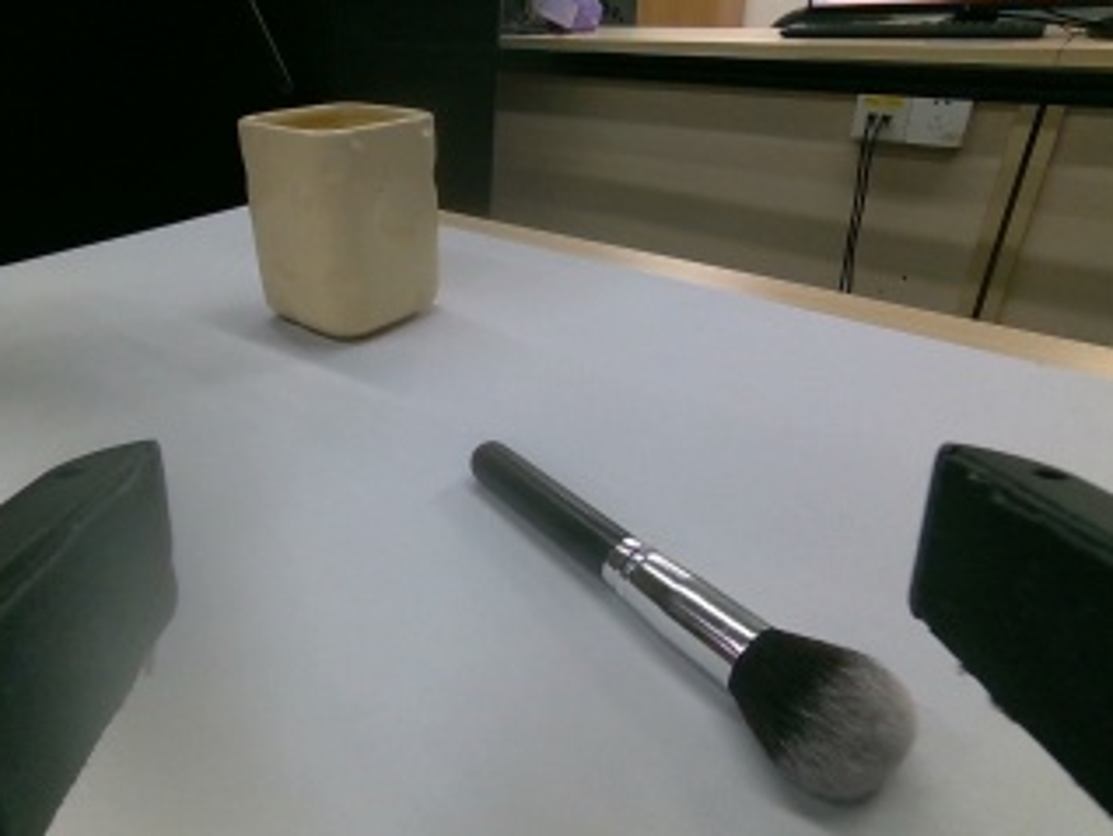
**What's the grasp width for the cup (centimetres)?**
10.1 cm

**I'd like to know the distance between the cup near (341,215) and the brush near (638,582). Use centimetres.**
23.8 cm

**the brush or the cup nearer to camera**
the brush

